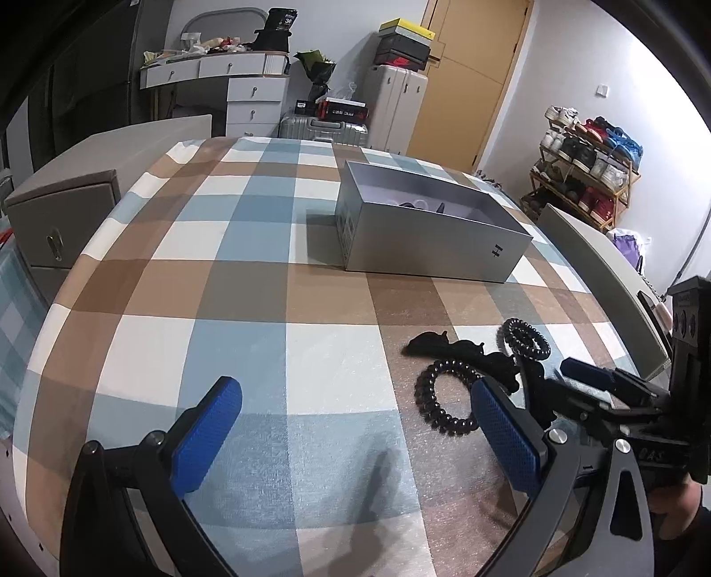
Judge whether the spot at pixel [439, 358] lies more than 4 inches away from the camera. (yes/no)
yes

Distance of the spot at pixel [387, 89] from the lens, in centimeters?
122.2 centimeters

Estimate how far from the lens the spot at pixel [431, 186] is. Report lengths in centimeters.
27.6 centimeters

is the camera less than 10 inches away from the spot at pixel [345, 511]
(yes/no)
yes

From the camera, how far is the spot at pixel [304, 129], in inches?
47.1 inches

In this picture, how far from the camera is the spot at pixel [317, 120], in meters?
1.181 meters

